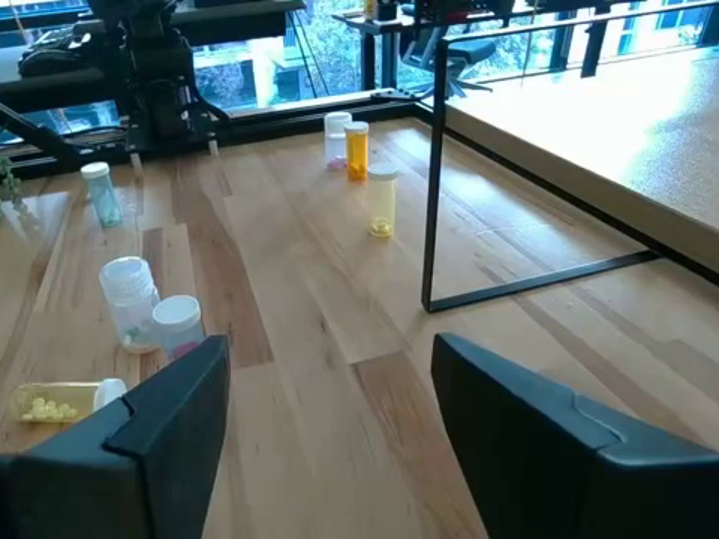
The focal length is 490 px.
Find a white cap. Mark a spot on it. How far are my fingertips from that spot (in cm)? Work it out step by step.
Where the fingertips would meet: pixel (340, 351), depth ≈ 10.9 cm
White cap: pixel (179, 309), depth ≈ 27.3 cm
Forward = object depth − fingertip depth = 27.3 − 10.9 = 16.4 cm
Right of the fingertips ≈ -7.5 cm
Down from the fingertips ≈ 0.4 cm
Total distance = √(forward² + right² + down²) = √(16.4² + (-7.5)² + 0.4²) = 18.0 cm
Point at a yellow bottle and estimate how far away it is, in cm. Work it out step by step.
Pixel: (358, 128)
Edges: (356, 122), (356, 180)
Apparent span = 180 − 122 = 58 px
True span ≈ 6.4 cm
Distance from the camera = focal length × true span / apparent span = 490 × 6.4 / 58 = 54.1 cm
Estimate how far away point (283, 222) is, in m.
0.483
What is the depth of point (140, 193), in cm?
57.5
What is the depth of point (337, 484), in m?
0.241
